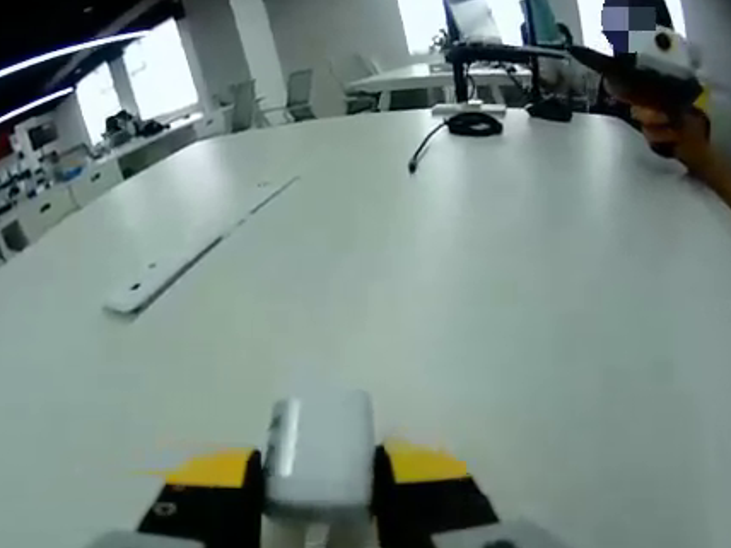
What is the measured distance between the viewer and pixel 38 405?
0.526 ft

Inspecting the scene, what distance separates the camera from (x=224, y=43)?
3.341m

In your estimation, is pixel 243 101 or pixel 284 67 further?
pixel 284 67

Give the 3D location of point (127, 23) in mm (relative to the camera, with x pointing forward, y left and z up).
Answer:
(3558, 3406, 3929)

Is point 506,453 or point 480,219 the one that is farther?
point 480,219

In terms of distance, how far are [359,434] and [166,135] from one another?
9.685 feet

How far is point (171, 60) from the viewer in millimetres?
4492

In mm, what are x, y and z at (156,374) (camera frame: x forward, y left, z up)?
(184, 124, -61)

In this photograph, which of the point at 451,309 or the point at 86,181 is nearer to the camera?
the point at 451,309

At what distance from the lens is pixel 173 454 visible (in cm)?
13.7

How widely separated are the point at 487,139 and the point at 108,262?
0.539 metres

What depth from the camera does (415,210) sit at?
31.6 centimetres

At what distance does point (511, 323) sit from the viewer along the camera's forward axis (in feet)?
0.608

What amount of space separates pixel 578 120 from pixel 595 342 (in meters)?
0.623

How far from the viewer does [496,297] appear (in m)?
0.204

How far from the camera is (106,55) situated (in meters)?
4.431

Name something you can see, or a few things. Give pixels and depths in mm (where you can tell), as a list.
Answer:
- thin black cable [422, 144]
- broad white tabletop [525, 303]: 197 mm

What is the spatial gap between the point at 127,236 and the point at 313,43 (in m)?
4.952
